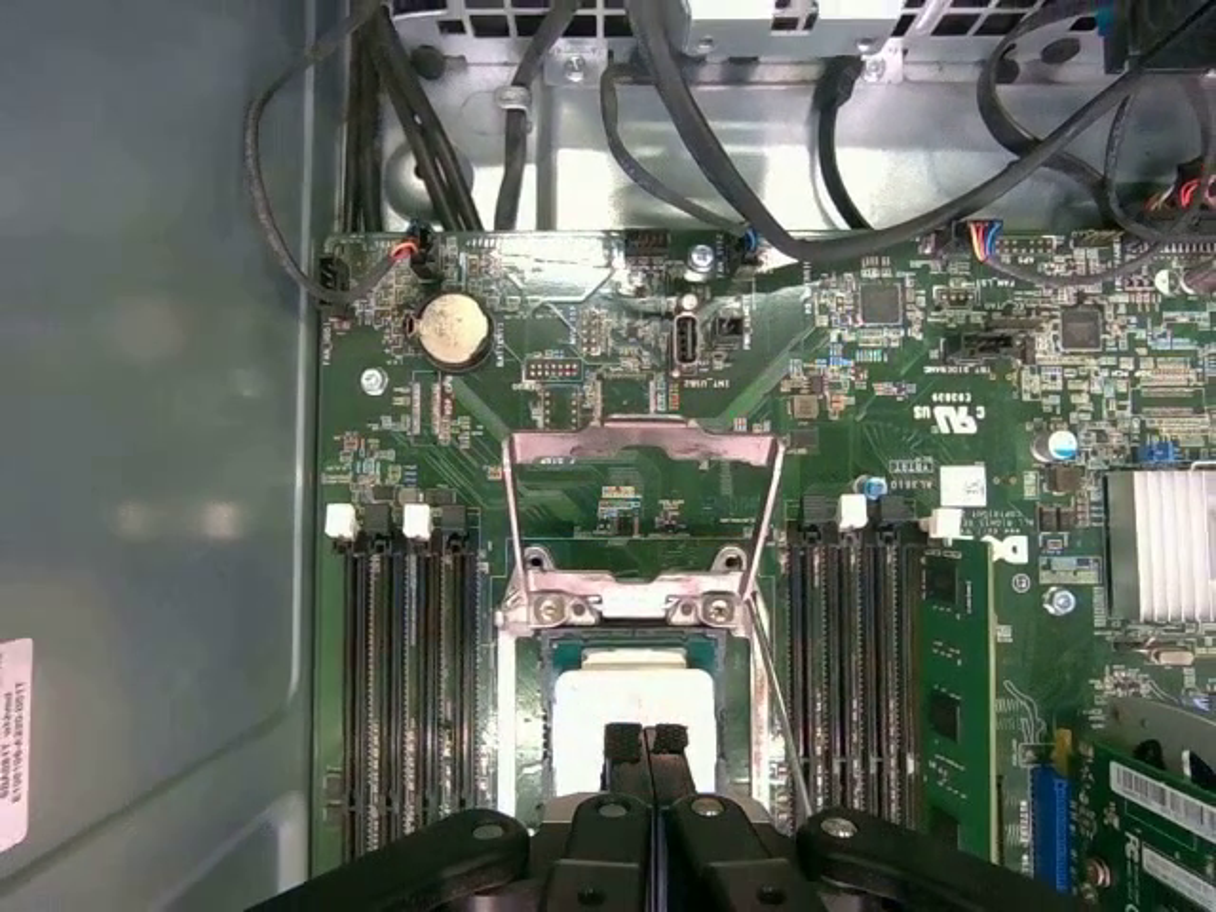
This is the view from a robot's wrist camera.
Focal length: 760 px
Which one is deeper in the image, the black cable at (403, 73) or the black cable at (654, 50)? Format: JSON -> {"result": "black cable at (403, 73)"}
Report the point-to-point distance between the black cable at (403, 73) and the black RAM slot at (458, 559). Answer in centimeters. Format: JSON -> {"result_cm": 14.8}
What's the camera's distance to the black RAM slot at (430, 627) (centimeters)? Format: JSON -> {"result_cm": 21.0}
